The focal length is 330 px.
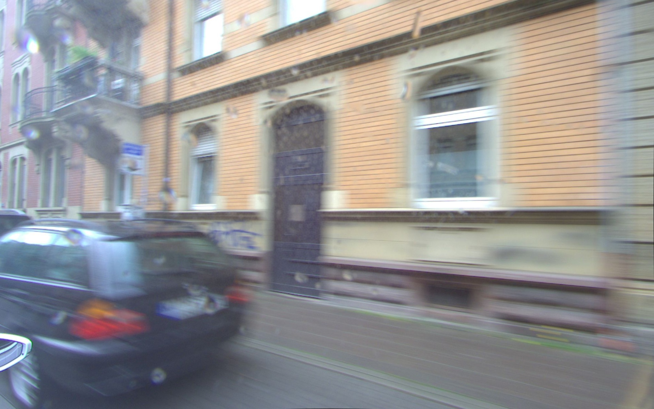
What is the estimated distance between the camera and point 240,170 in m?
7.16

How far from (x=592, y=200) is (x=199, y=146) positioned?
7.73 metres

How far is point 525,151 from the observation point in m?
4.36

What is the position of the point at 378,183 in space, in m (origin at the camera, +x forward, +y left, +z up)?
(5.42, -0.82, 0.42)

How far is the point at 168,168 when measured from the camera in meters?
8.39

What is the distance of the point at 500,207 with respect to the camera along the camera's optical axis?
4459mm

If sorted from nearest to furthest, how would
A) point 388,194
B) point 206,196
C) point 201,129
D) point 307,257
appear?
point 388,194, point 307,257, point 201,129, point 206,196

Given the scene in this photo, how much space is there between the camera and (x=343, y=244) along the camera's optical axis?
18.8ft

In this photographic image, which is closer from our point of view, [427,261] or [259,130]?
[427,261]

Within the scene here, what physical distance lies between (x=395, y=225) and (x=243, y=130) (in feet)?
12.9

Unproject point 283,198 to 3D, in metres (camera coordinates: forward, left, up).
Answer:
(7.12, 0.94, 0.25)

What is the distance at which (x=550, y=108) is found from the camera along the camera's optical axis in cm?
423

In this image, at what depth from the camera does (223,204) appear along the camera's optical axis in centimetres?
738

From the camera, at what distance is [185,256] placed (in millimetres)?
3701

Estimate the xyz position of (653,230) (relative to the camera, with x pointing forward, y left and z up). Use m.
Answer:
(3.63, -3.53, -0.21)

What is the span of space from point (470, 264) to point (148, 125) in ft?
27.8

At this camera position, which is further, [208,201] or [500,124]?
[208,201]

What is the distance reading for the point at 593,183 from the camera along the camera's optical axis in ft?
13.1

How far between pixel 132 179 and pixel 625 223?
10869 mm

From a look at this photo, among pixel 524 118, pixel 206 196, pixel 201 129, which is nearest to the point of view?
pixel 524 118

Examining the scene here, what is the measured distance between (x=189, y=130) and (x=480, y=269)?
704cm

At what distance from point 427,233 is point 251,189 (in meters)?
3.71

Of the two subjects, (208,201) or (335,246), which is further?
(208,201)
